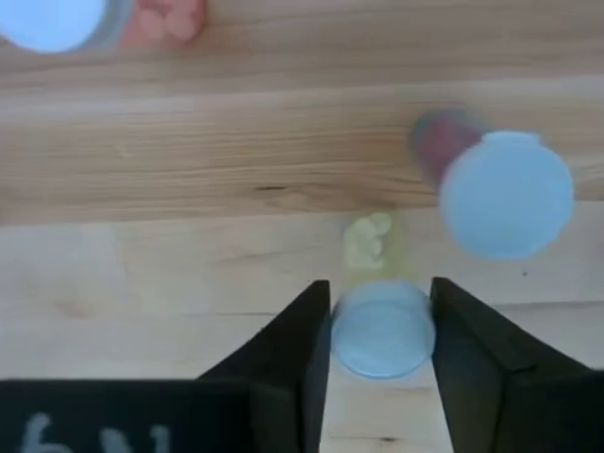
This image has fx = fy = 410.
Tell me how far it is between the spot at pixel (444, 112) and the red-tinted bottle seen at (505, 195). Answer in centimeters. 6.0
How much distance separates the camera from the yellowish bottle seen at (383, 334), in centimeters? 8.9
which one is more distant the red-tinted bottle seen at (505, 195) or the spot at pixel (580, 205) spot at pixel (580, 205)
